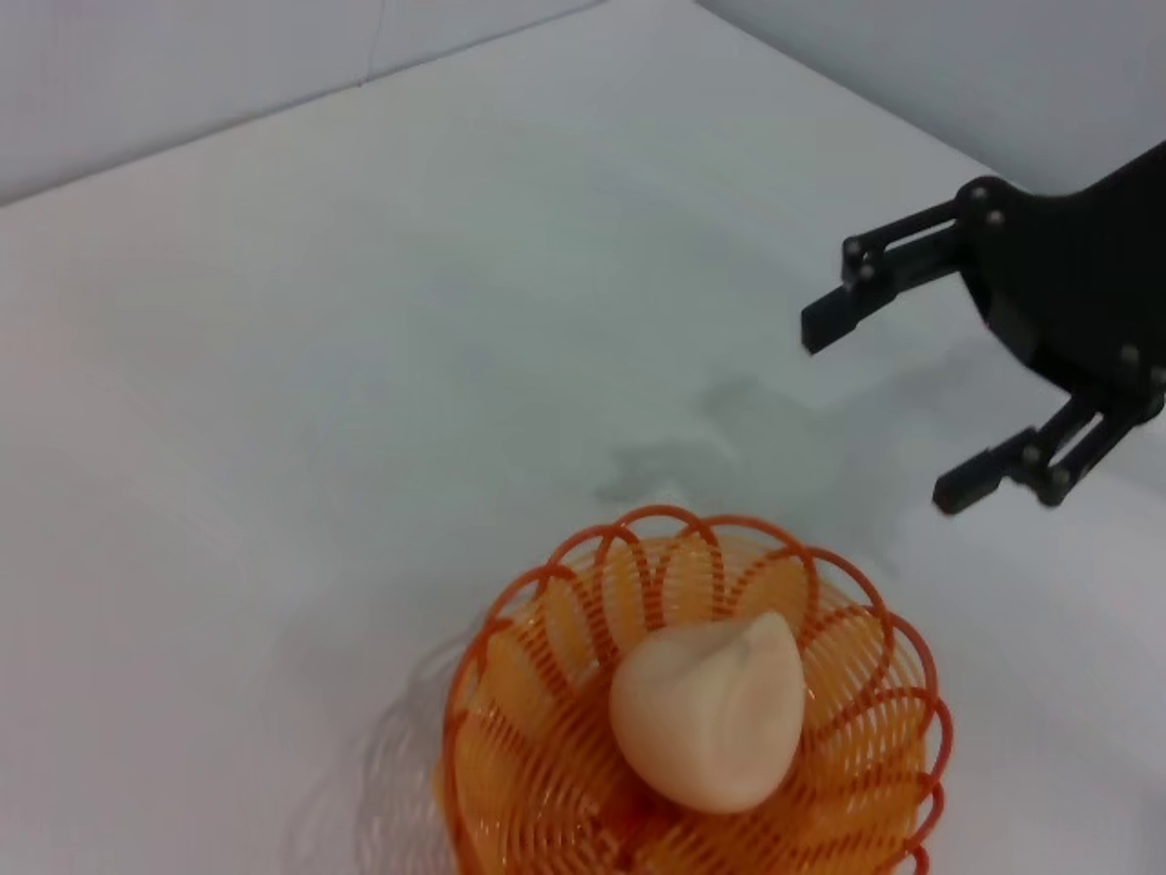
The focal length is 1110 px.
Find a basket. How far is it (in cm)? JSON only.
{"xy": [547, 748], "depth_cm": 38.2}
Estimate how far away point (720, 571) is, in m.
0.43
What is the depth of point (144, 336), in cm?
46.7
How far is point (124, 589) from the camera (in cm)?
38.2
